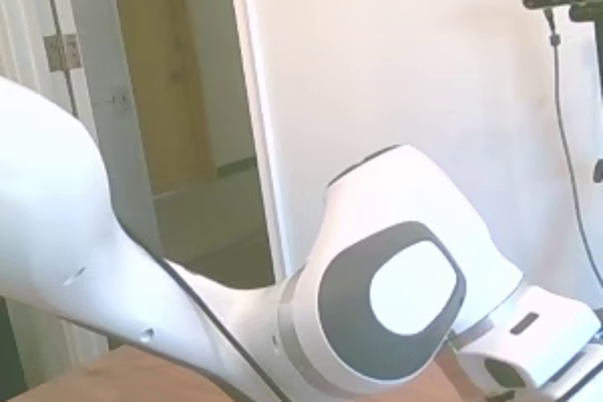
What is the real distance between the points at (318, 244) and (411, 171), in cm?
8.1
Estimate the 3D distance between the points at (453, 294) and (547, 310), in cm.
7.2
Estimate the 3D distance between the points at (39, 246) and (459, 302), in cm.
25.0
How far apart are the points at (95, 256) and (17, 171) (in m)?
0.084
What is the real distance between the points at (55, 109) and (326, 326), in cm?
18.9
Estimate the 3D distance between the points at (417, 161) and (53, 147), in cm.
24.4
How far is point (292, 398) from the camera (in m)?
0.513
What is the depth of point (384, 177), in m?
0.514
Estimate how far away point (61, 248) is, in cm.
40.2
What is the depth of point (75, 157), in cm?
40.1
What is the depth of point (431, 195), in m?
0.519
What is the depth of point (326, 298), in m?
0.453
